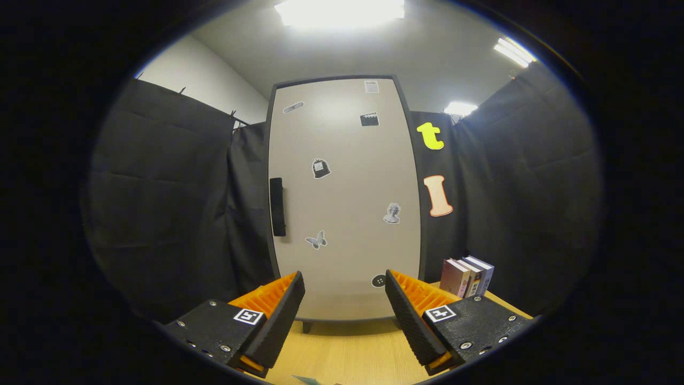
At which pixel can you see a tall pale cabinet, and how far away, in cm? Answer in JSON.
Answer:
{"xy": [344, 203], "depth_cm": 35.8}

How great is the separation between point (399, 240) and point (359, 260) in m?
0.100

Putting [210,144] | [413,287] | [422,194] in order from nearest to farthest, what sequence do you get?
[413,287]
[422,194]
[210,144]

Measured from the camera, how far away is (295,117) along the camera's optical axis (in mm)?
365

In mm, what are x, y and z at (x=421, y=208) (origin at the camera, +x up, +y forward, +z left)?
(-23, 350, -159)

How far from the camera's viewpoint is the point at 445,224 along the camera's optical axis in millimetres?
1025

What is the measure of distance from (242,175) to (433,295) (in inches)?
53.93

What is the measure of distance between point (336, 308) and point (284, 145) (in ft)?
1.522

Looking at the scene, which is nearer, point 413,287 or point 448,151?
point 413,287

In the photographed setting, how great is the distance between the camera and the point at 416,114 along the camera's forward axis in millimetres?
1057

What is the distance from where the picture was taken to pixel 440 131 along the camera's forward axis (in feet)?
3.446

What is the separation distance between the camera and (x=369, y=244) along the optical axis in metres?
0.354

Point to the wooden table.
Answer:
(347,347)

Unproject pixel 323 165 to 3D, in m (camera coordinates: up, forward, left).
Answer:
(0.082, 0.361, 0.049)

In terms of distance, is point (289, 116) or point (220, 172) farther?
point (220, 172)

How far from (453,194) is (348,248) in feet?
3.285

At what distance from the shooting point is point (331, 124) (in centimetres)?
36.2

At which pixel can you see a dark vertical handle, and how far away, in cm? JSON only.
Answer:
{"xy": [277, 207], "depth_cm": 35.5}

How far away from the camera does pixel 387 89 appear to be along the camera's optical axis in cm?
35.9

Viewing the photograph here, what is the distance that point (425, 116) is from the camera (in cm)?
105.5
